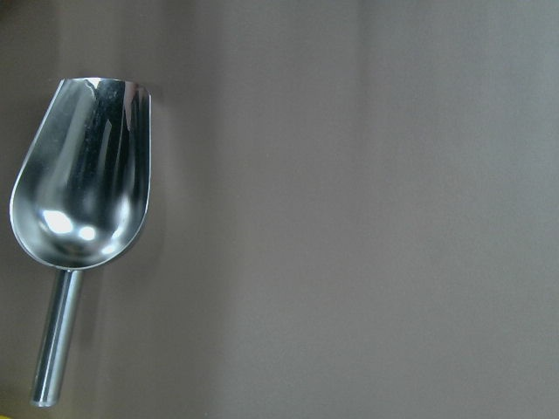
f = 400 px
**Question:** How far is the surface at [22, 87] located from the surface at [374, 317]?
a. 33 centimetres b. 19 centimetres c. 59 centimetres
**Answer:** a

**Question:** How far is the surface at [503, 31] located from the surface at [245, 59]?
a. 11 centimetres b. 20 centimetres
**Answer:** b

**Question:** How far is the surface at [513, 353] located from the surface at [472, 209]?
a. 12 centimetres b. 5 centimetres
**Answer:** a

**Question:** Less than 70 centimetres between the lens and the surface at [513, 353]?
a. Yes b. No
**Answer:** a

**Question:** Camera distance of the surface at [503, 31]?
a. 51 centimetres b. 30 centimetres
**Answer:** b

